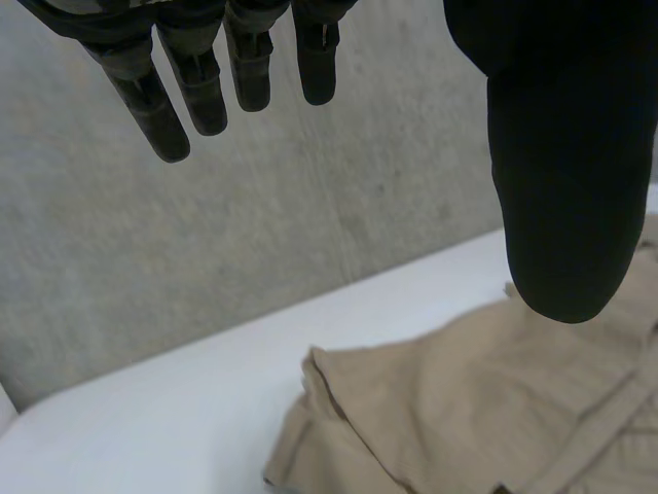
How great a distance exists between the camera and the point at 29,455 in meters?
0.485

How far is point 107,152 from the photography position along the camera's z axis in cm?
59.2

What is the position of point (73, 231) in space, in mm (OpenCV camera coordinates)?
(-384, -29, 600)

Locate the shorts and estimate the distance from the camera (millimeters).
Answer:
[463,411], 357 millimeters

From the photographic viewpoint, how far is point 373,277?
29.35 inches

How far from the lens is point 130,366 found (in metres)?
0.653

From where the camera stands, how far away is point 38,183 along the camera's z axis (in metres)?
0.576

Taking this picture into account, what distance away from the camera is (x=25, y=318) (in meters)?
0.606

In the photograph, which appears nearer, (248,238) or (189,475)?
(189,475)

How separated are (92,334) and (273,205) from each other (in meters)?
0.356

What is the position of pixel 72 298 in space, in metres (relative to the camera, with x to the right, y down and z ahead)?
(-0.398, 0.075, 0.618)

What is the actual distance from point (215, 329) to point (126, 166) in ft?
0.971

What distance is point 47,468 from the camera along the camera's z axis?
0.445 metres

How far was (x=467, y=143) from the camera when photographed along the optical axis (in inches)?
29.64

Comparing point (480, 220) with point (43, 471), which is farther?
point (480, 220)

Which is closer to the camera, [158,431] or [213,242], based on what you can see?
[158,431]

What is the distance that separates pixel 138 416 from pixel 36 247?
30.2 centimetres

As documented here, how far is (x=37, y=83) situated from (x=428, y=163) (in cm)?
61.7
